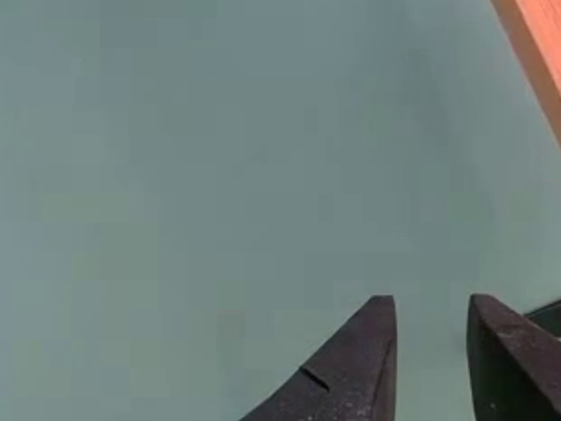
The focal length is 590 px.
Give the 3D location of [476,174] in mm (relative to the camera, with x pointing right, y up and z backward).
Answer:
(107, 20, -310)

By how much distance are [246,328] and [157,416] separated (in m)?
0.055

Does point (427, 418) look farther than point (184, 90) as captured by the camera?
No

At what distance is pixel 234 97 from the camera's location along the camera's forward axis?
324 millimetres

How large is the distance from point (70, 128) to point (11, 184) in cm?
3.8

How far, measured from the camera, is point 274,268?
0.978 feet

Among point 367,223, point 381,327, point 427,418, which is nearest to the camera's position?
point 381,327

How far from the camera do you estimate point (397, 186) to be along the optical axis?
30.9cm

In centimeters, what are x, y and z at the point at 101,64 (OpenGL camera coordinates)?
(-9.0, 7.5, -33.0)

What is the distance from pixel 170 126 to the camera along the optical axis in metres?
0.320

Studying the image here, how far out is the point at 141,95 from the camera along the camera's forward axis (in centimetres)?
32.5

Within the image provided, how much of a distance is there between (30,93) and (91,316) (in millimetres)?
119

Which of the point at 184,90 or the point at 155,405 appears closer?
the point at 155,405

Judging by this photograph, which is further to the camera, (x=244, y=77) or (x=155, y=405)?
(x=244, y=77)

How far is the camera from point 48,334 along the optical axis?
0.959ft

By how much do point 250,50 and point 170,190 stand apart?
8.9 centimetres

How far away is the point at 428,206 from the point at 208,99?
12.9 cm

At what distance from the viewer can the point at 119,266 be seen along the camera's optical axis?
0.300 m

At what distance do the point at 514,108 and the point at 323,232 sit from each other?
0.433 ft

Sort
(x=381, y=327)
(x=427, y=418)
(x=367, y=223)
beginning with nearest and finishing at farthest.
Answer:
(x=381, y=327) < (x=427, y=418) < (x=367, y=223)

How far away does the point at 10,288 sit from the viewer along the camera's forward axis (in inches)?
11.77

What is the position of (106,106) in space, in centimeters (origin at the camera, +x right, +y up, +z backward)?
(-8.6, 5.3, -32.4)

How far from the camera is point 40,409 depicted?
283 millimetres
